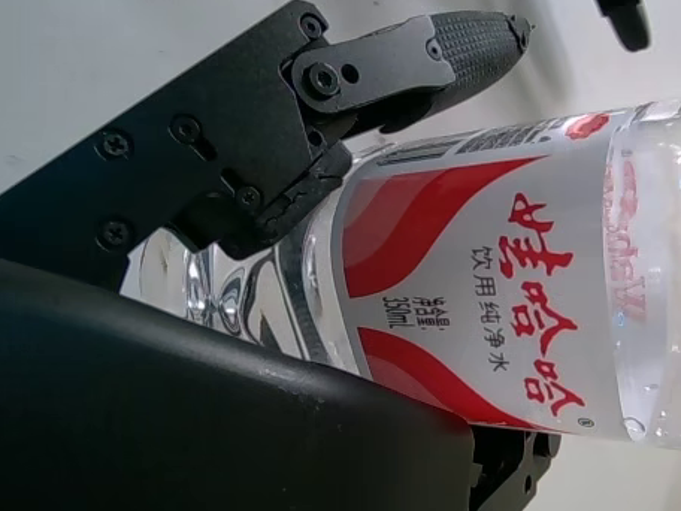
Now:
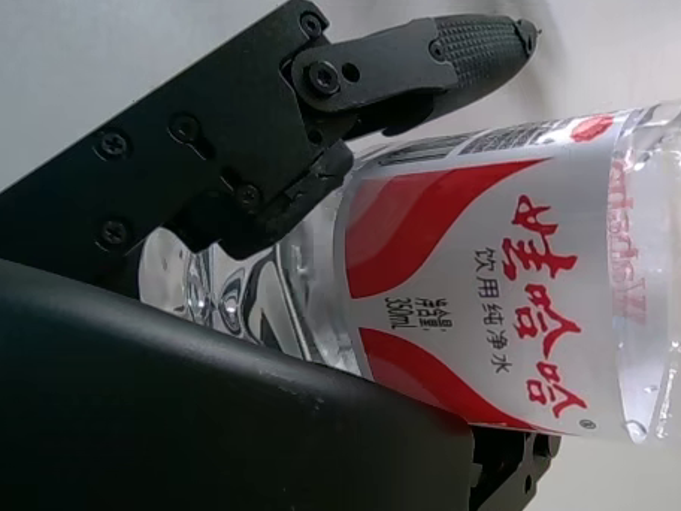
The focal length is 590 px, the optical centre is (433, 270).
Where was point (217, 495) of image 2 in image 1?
on the gripper
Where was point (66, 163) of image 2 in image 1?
on the gripper
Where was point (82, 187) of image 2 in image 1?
on the gripper
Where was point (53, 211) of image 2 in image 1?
on the gripper
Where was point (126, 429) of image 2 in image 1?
on the gripper
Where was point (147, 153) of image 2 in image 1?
on the gripper
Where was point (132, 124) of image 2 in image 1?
on the gripper
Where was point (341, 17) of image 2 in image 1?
hidden
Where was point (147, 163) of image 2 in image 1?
on the gripper
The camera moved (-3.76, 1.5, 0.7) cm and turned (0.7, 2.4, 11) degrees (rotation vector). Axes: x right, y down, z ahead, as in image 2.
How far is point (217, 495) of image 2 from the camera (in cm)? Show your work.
Match in image 1: it moves with the camera, so can't triangulate
Depth ~ 6.0 cm
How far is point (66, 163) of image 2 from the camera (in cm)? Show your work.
Match in image 1: it moves with the camera, so can't triangulate
Depth ~ 6.7 cm
